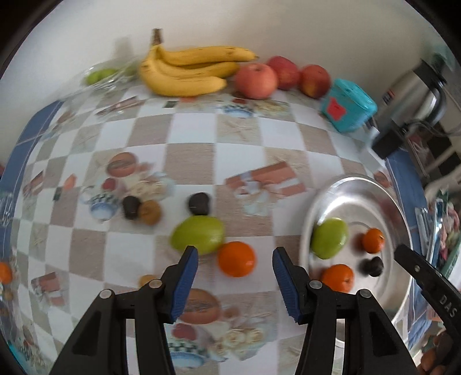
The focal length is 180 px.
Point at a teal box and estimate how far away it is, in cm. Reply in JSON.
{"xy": [347, 105], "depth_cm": 22.4}
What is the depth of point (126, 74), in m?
0.23
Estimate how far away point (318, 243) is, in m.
0.17
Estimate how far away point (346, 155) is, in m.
0.26
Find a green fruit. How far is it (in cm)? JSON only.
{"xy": [199, 237], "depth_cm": 15.2}
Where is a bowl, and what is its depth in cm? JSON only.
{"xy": [360, 187], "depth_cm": 20.8}
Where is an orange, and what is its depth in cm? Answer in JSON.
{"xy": [236, 258], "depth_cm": 15.2}
